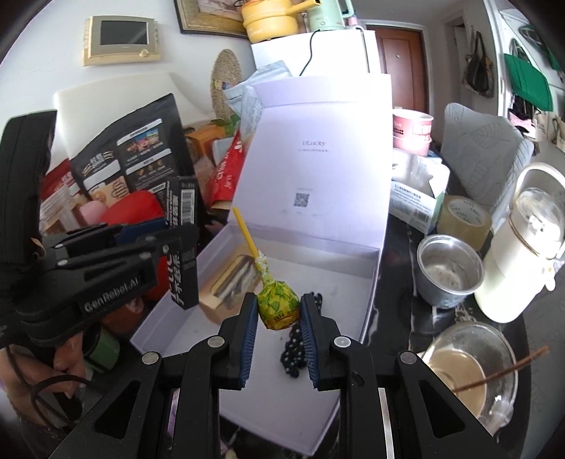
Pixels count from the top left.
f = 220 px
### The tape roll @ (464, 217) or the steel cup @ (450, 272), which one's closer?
The steel cup

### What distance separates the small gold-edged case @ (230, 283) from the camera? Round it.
0.25 meters

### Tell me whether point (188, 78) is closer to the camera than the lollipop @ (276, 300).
No

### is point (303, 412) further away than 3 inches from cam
Yes

